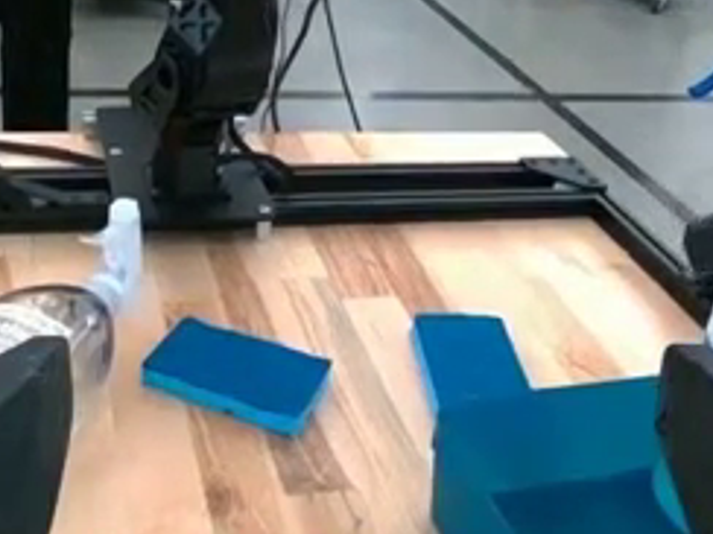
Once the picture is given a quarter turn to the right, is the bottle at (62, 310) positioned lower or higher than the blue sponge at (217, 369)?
Higher.
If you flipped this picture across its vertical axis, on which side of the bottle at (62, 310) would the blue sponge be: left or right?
Left.
